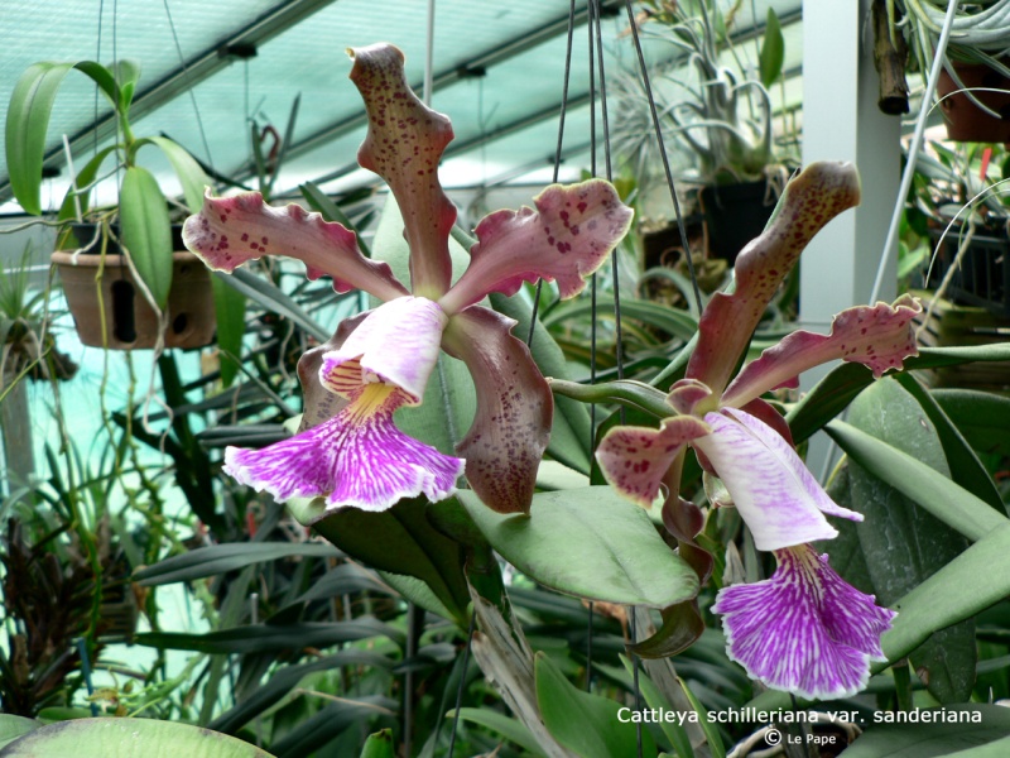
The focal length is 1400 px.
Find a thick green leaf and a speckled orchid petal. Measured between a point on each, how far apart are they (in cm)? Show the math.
Thick green leaf: pixel (909, 532), depth: about 37.2 cm
Speckled orchid petal: pixel (408, 162), depth: about 31.1 cm
Offset in the image plane: about 15.6 cm
Depth offset = 37.2 - 31.1 = 6.1 cm
Distance = sqrt(offset in the image plane^2 + depth offset^2) = sqrt(15.6^2 + 6.1^2) = 16.8 cm
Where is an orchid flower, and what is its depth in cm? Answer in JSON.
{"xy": [766, 463], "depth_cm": 28.1}
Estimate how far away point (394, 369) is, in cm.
28.2
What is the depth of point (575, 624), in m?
0.539
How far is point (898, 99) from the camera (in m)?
0.446
